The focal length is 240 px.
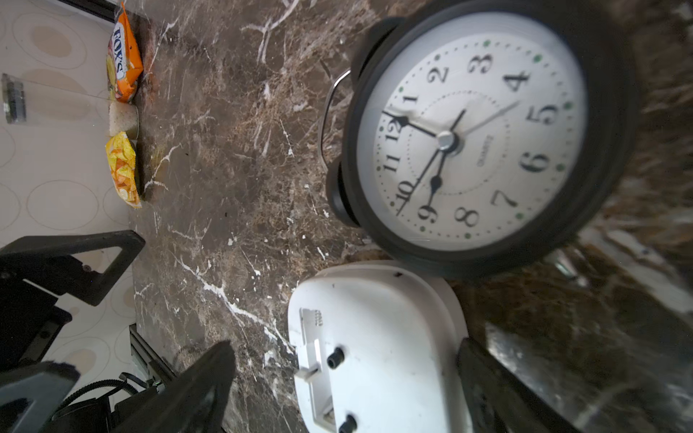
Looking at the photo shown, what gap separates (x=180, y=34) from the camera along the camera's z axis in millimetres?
321

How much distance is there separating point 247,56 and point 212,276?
0.23m

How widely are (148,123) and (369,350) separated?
52.8 centimetres

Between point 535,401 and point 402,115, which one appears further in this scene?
point 402,115

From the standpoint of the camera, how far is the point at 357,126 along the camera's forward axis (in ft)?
0.31

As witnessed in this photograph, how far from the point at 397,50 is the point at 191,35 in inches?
13.24

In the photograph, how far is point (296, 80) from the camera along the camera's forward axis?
18.4 centimetres

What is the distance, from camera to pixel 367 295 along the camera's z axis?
10.4cm

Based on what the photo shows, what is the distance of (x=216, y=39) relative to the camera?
26.0 centimetres

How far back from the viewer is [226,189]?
0.856 ft

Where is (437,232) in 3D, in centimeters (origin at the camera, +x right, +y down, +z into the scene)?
(3.1, 0.6, 8.2)

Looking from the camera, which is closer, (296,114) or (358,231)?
(358,231)

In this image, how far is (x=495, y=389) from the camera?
7.2 centimetres

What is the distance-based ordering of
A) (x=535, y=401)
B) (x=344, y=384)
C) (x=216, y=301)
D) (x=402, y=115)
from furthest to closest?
(x=216, y=301), (x=344, y=384), (x=402, y=115), (x=535, y=401)

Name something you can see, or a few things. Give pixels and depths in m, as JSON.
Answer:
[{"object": "black twin-bell clock", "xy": [483, 139], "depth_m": 0.076}, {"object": "white clock", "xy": [378, 337], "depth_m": 0.101}]

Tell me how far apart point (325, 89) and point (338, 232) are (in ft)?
0.30

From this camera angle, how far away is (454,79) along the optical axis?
3.04 inches

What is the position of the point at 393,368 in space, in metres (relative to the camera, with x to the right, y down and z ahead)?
(0.020, 0.058, 0.098)
